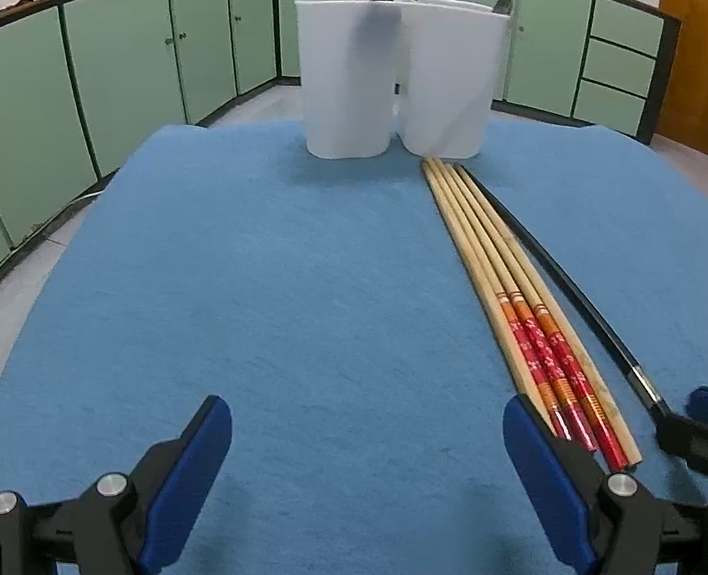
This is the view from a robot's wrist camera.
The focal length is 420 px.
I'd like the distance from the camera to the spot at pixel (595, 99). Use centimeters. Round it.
166 cm
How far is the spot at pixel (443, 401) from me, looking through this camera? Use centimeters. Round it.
15 cm
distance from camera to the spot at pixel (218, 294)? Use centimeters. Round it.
20 cm
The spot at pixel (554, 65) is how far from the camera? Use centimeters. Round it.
165 cm
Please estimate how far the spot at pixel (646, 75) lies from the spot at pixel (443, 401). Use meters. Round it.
2.18 m
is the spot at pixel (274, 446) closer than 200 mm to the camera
Yes
